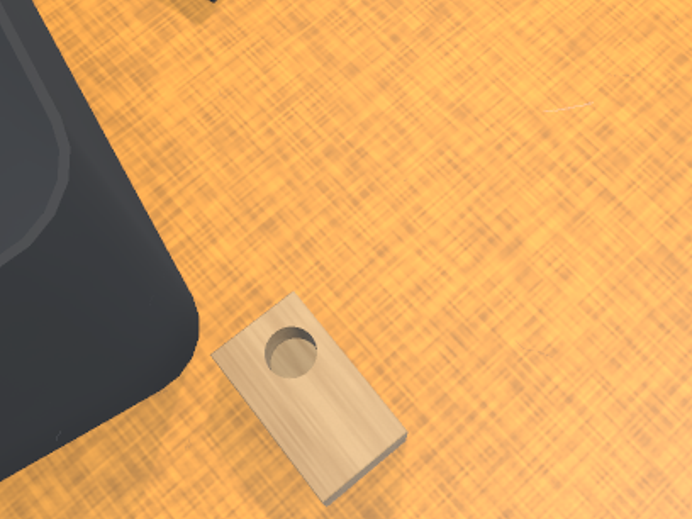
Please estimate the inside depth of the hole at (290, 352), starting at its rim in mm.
about 22 mm
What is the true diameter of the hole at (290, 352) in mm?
about 22 mm
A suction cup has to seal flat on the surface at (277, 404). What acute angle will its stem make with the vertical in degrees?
about 0 deg
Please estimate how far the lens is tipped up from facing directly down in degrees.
about 18 deg
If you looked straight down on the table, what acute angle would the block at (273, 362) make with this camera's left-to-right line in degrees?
about 51 deg
